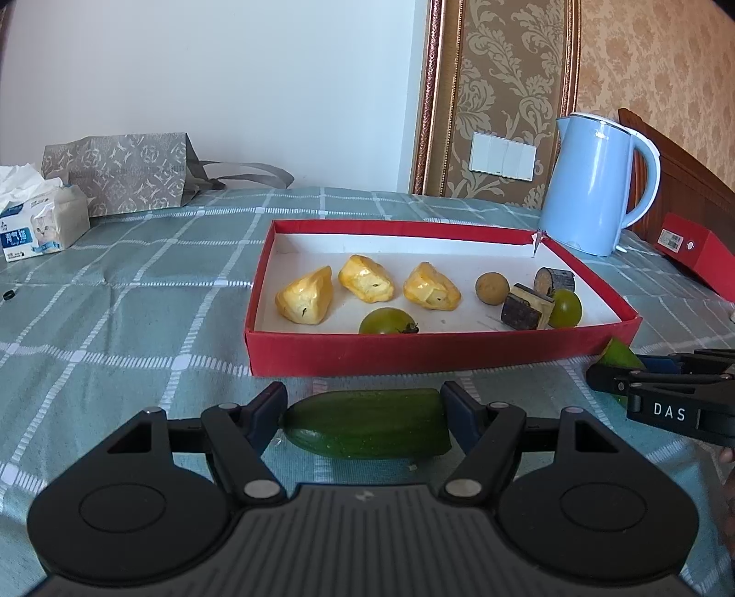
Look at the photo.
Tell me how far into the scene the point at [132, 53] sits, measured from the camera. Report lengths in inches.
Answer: Approximately 20.3 inches.
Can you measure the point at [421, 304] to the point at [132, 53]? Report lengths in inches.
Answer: Approximately 35.3 inches.
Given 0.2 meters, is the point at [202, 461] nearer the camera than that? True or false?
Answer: True.
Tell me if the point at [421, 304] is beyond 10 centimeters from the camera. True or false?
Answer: True.
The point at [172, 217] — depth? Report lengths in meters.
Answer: Approximately 0.432 meters.
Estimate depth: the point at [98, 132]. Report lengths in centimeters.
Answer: Approximately 59.5 centimeters.
